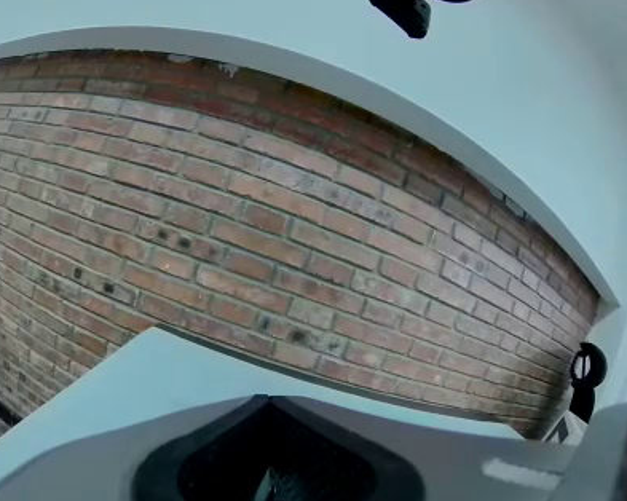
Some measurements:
[INFO] depth at the point at 246,291: 528 mm
[INFO] camera-nearest of the point at 315,98 and the point at 136,232: the point at 136,232
[INFO] deeper of the point at 370,80 and the point at 441,254: the point at 441,254
[INFO] estimated depth of the point at 112,252: 460 mm
